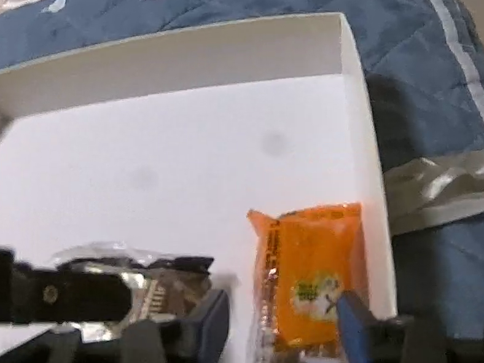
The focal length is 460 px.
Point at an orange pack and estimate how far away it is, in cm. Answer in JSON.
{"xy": [308, 259], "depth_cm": 19.7}
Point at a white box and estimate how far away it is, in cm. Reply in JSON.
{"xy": [147, 142], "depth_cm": 30.9}
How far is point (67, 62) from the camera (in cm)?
32.7
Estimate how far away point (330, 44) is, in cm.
31.1
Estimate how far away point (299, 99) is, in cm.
31.5
